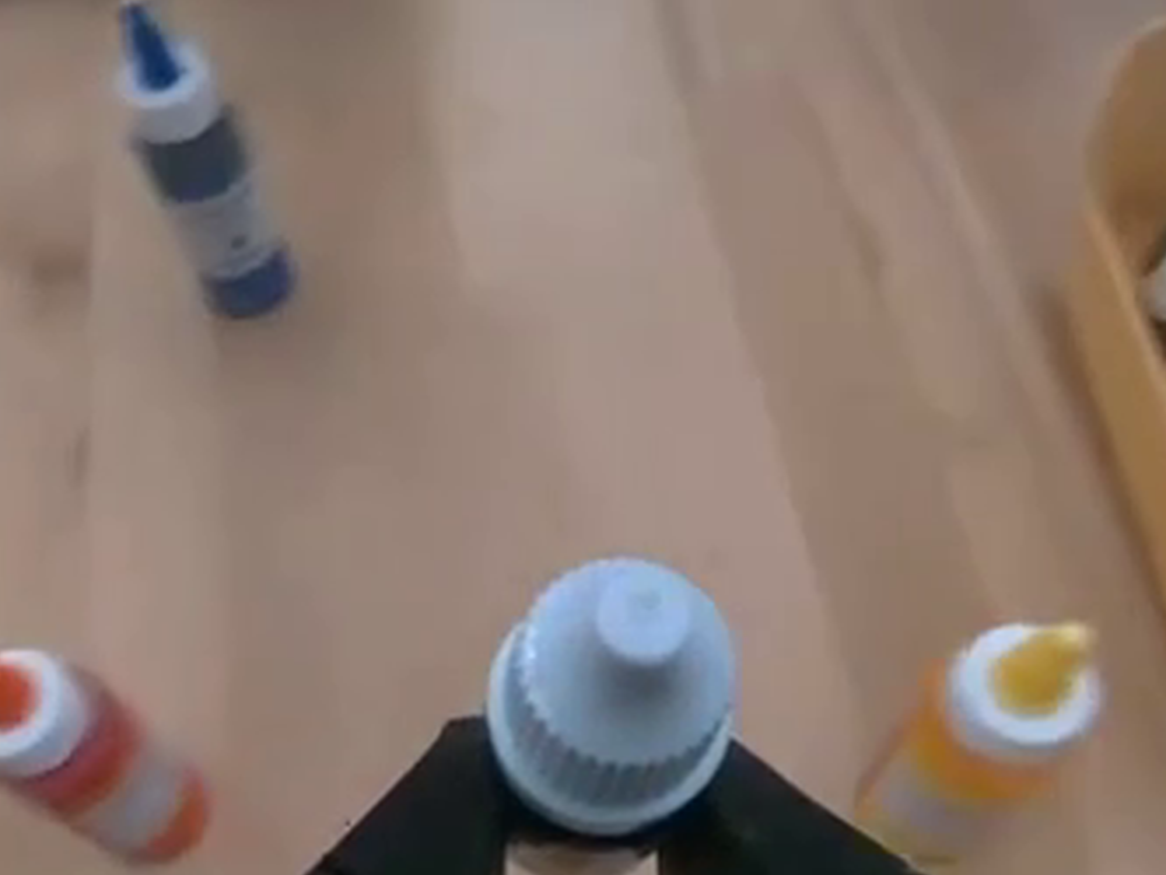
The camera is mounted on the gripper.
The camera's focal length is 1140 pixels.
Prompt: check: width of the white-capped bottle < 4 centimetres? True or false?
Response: true

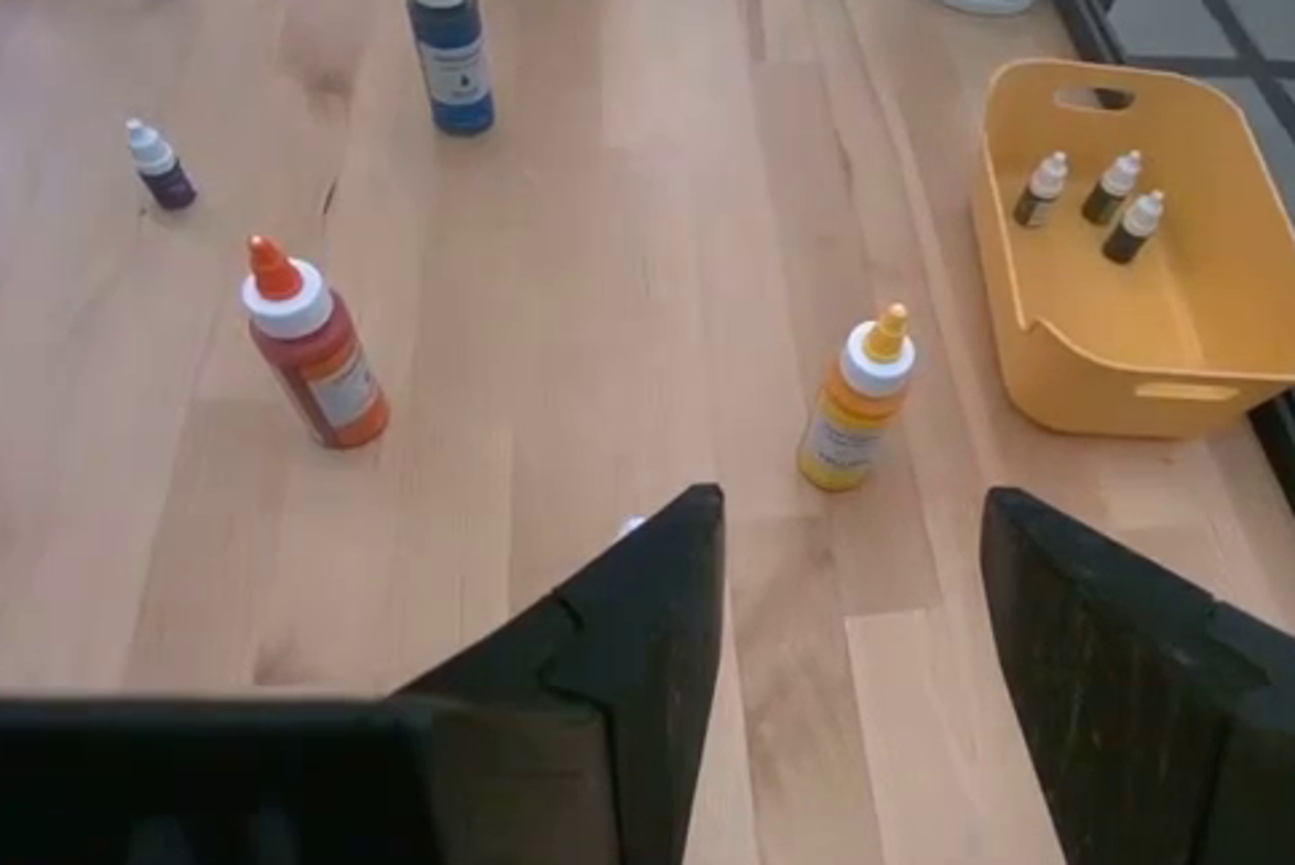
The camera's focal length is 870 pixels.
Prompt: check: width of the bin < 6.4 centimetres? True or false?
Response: false

